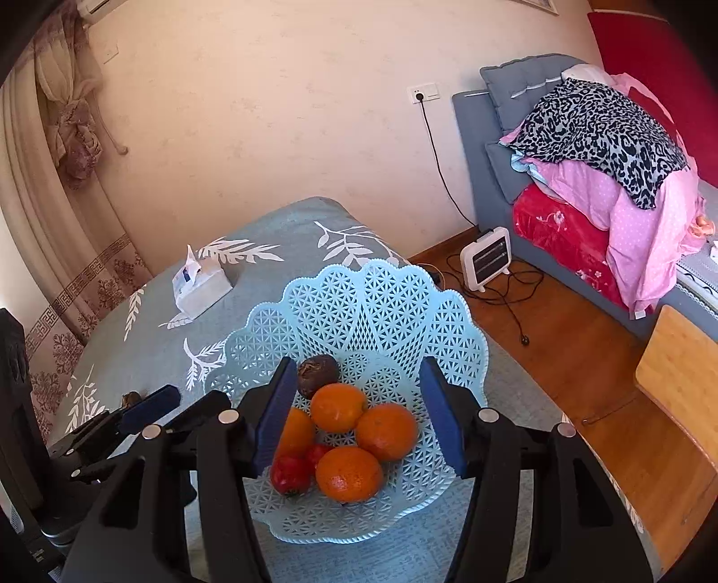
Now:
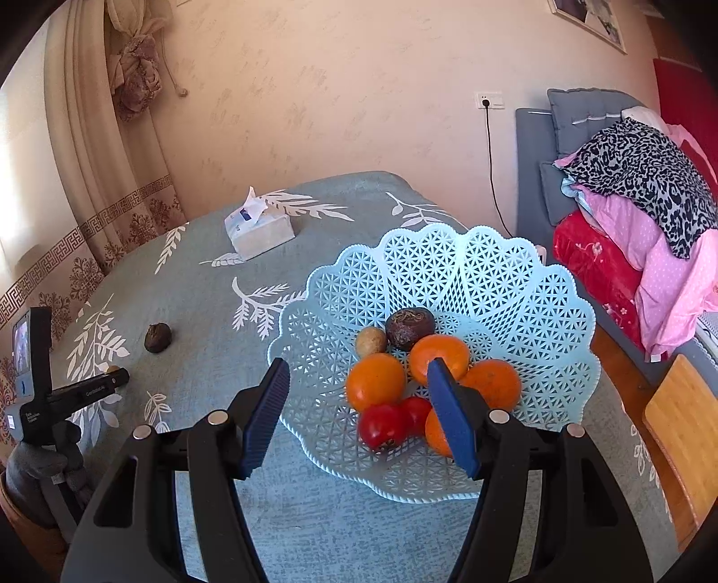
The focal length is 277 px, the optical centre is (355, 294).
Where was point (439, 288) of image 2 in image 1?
[346, 328]
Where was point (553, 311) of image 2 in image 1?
[453, 340]
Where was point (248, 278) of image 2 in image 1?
[195, 337]
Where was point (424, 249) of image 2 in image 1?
[325, 292]
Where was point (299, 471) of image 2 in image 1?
hidden
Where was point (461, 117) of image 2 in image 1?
[398, 117]
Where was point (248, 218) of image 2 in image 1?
[188, 278]
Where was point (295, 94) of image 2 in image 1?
[229, 131]
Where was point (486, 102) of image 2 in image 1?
[419, 95]
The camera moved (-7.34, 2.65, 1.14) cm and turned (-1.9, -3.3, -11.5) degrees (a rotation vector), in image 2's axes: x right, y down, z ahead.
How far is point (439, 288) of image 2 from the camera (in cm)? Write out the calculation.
In image 1: (346, 328)
Lens distortion: small
Without the rotation = (346, 328) rotated by (1.9, 3.3, 11.5) degrees = (356, 318)
Shift in x = 356 − 439 = -83 px
Pixels from centre = 356 − 355 = 1 px
Depth = (focal length × move right − pixels from centre × move ahead) / shift = (277 × (-7.34) − 1 × 1.14) / (-83) = (-2033.18 − 1.14) / (-83) = -2034.32 / (-83) = 24.5 cm
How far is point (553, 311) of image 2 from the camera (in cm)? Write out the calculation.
In image 1: (453, 340)
Lens distortion: too large to triangulate
Estimated depth ≈ 16.0 cm
